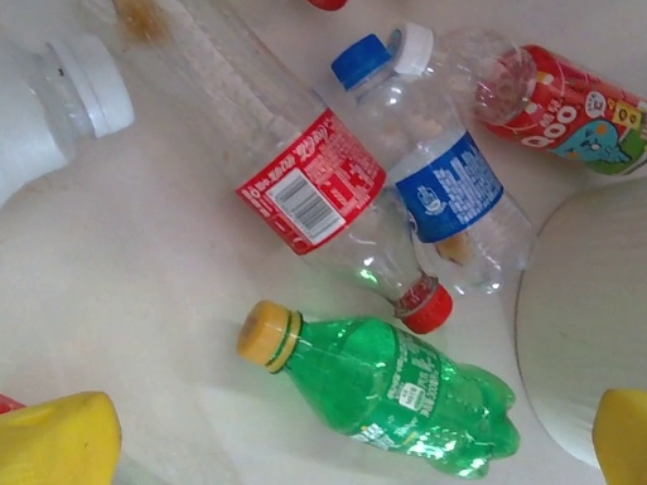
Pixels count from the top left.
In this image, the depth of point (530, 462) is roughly 34.2 cm.
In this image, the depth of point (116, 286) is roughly 24.2 cm.
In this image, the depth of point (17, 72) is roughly 18.3 cm.
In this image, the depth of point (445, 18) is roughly 32.7 cm.
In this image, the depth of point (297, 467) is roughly 27.4 cm.
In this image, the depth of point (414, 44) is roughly 26.6 cm.
